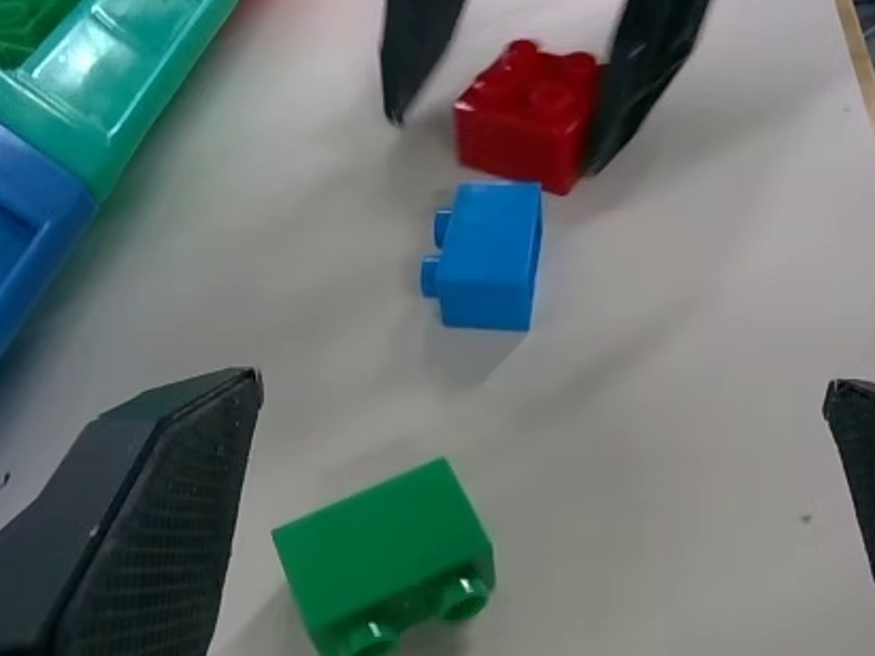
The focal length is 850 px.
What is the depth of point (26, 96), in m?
0.177
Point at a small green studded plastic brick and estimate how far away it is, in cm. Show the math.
Position in the image: (382, 561)
Edges: (298, 606), (482, 527)
Size in pixels = √((482 - 298)² + (606 - 527)²) = 200 px
True size ≈ 3.1 cm
Depth = focal length · true size / size in pixels = 850 · 3.1 / 200 = 13.2 cm
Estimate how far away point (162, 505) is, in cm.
7.3
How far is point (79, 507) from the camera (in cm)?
6.7
